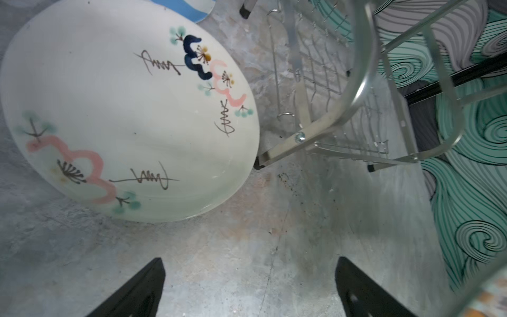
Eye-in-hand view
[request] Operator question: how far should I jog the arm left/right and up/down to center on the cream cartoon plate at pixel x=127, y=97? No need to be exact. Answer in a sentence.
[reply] The end effector points straight at the cream cartoon plate after shifting 11 cm left and 7 cm up.
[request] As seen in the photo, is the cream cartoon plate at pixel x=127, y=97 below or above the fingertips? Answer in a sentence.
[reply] In the photo, the cream cartoon plate at pixel x=127, y=97 is above the fingertips.
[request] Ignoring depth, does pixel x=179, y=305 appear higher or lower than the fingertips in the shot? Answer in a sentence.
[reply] In the shot, pixel x=179, y=305 appears lower than the fingertips.
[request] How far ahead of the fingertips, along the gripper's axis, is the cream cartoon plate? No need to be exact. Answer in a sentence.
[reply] Along the gripper's pointing direction, the cream cartoon plate lies ahead of the fingertips by 11 cm.
